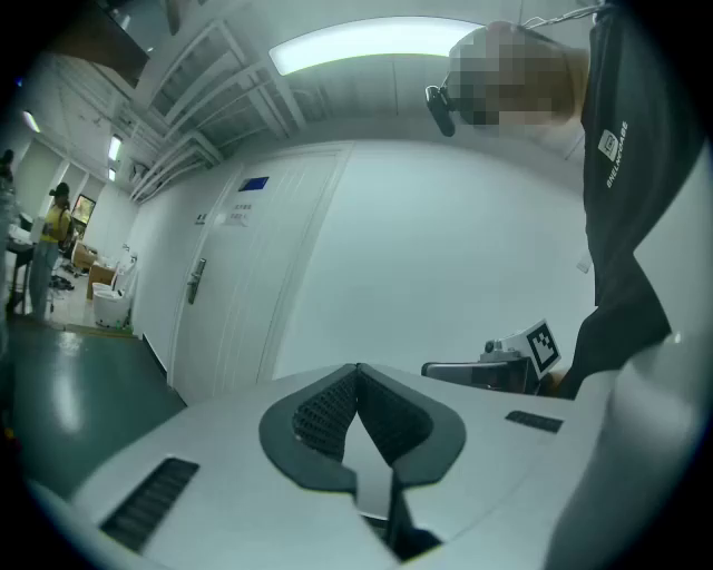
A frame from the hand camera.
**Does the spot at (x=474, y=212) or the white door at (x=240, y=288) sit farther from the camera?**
I think the white door at (x=240, y=288).

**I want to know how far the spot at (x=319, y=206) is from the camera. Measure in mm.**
About 917 mm.

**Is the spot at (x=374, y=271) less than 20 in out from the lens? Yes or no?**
No

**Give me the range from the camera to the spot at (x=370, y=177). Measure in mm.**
Close to 899 mm.

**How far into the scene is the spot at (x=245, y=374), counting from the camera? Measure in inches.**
I'd say 29.9 in.

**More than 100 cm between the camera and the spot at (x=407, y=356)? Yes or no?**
No

